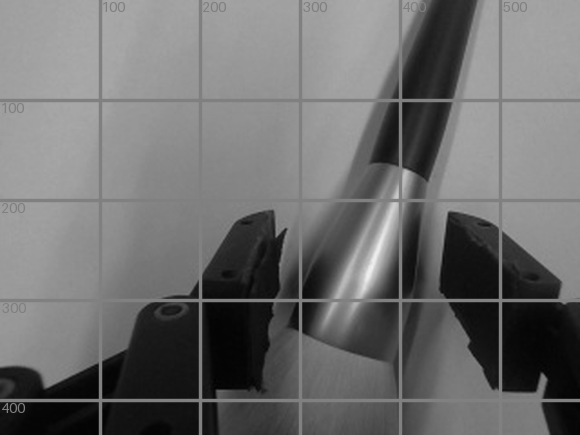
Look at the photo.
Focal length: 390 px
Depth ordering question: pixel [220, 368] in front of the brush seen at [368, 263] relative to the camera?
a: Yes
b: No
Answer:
a
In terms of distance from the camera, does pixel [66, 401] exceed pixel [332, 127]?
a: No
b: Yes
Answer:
a
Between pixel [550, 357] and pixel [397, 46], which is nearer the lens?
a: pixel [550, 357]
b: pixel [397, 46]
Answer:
a
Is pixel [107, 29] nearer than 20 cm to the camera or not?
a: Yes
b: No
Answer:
a
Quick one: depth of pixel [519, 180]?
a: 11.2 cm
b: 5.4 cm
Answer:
a
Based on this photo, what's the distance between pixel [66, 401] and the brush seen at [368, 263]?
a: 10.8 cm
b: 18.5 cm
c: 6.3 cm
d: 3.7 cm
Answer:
c
